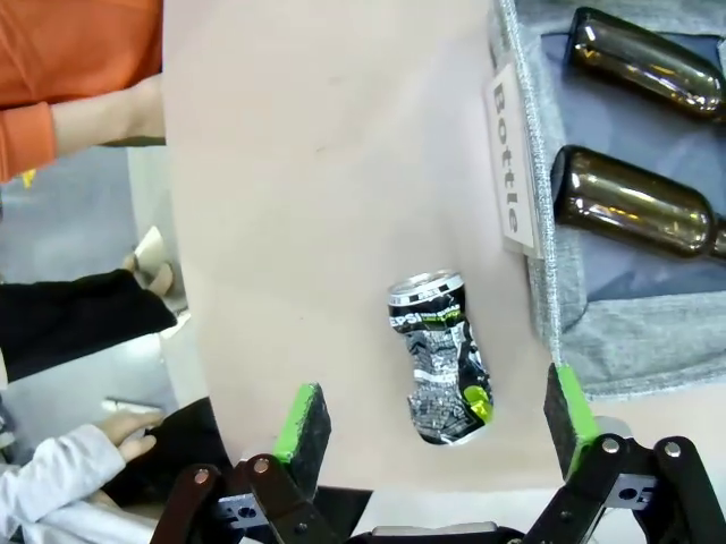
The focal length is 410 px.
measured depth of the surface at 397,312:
11.1 inches
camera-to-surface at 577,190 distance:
8.7 inches
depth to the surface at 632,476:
3.0 inches
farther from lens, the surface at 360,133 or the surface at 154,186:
the surface at 154,186
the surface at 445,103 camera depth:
11.4 inches
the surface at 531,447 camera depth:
12.5 inches
